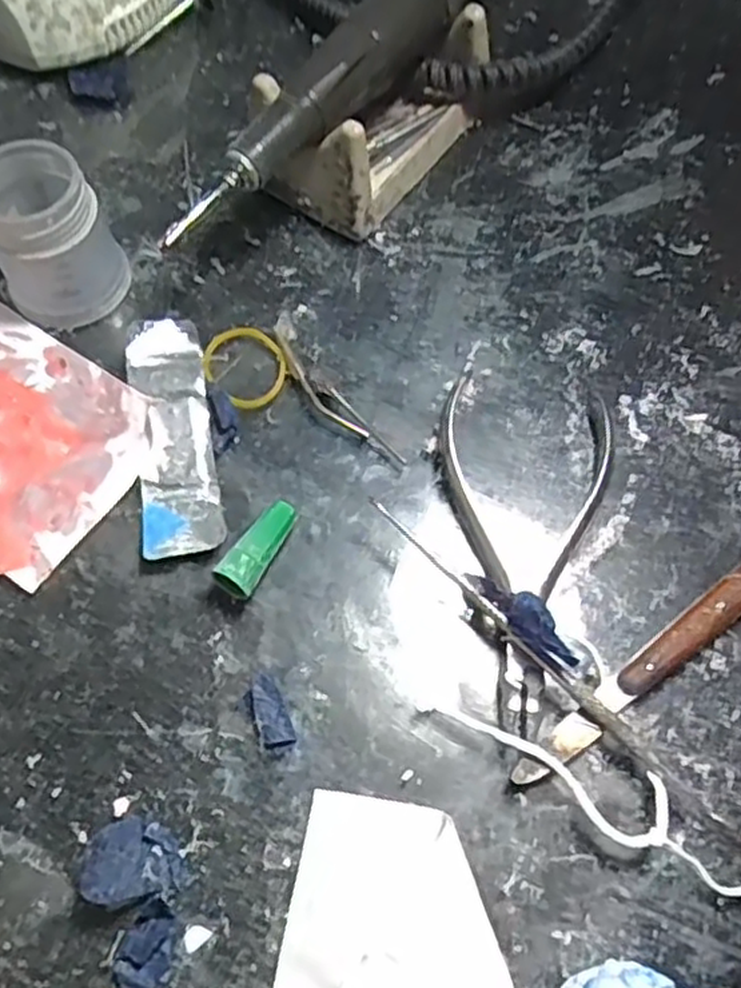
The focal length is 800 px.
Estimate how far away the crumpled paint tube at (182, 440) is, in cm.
27.5
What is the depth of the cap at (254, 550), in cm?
25.6
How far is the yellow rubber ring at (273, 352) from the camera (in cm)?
29.2
